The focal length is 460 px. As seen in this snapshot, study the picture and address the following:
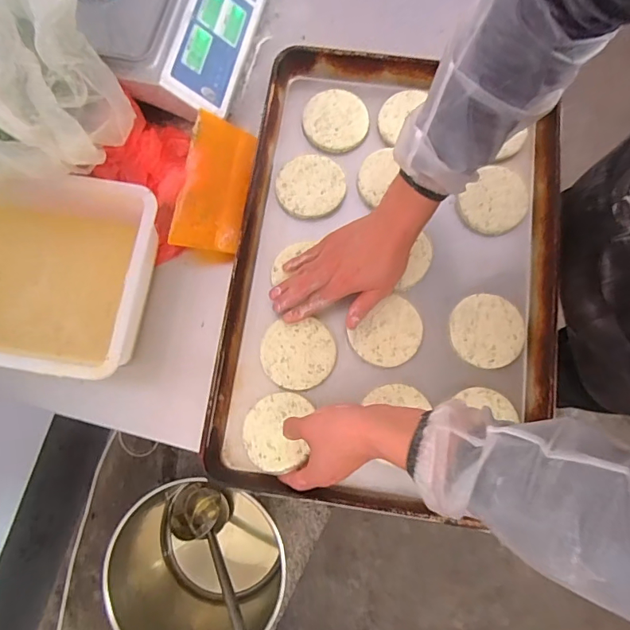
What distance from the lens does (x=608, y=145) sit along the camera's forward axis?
5.999ft

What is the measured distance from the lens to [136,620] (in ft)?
3.23

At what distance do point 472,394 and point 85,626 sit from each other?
1.32 meters

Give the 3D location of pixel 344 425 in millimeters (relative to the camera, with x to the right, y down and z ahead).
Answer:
(29, 106, 438)

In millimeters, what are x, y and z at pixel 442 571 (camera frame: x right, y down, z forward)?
(348, 700, 1249)

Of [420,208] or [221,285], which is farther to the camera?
[221,285]

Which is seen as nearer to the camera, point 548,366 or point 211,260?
point 548,366

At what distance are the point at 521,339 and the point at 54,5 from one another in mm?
635

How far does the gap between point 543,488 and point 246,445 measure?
0.34 metres

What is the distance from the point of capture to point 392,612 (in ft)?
4.12

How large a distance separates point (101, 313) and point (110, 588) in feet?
2.30

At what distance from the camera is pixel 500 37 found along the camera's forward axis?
38.0 centimetres

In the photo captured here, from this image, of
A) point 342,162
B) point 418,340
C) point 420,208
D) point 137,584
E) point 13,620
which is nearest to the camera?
point 420,208

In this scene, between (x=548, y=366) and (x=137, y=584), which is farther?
(x=137, y=584)

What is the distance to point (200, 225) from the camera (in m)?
0.60

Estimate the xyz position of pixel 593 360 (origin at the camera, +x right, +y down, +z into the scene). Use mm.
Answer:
(414, 68, 681)

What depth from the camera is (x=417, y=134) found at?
460 millimetres

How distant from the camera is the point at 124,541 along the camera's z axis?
1016 millimetres

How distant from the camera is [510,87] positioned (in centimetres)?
40.4

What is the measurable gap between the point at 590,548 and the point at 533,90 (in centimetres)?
36.9

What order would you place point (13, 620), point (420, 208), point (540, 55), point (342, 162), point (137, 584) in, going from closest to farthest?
point (540, 55), point (420, 208), point (342, 162), point (137, 584), point (13, 620)

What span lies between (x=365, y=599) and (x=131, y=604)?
616 millimetres

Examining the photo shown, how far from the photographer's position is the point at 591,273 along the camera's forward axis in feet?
2.17
